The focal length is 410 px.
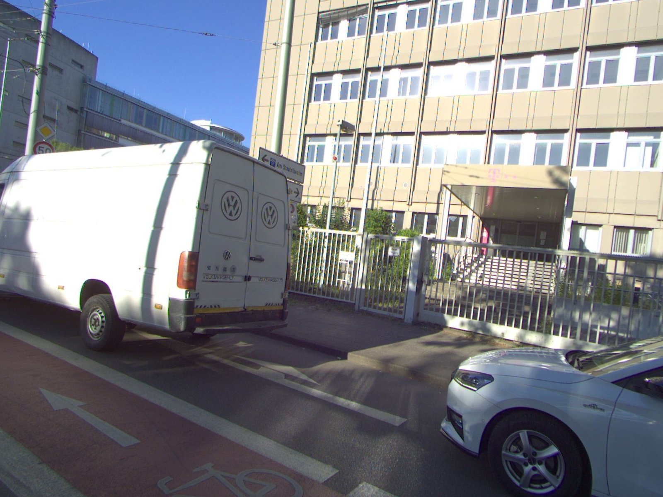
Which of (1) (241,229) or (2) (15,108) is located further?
(2) (15,108)

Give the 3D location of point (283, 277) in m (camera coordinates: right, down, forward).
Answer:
(-0.68, 0.39, 5.84)

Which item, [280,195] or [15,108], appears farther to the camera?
[15,108]

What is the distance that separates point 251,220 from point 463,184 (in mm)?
12943

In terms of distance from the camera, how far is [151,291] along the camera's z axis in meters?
4.69

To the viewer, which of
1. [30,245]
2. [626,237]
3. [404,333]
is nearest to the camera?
[30,245]

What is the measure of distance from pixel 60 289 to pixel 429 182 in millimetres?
24450

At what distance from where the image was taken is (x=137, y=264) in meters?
4.83

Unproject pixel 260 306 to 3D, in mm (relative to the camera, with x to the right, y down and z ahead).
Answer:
(-946, 746, 5470)

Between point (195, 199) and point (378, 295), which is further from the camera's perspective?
point (378, 295)

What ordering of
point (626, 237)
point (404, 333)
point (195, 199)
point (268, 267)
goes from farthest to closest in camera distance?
point (626, 237)
point (404, 333)
point (268, 267)
point (195, 199)

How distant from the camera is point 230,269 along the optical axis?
4.98 meters

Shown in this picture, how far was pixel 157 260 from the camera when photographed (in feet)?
15.3

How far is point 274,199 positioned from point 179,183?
1.32 meters

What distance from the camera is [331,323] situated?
8.75m

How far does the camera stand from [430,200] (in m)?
27.0

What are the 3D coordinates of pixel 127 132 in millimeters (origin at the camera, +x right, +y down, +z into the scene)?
(-32355, -17755, 67343)

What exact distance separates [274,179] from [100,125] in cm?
6890

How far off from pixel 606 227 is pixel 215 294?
2406 centimetres

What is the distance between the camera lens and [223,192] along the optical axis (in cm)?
489

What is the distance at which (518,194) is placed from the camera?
1655cm

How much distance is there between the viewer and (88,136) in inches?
2445

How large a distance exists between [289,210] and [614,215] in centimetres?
2282
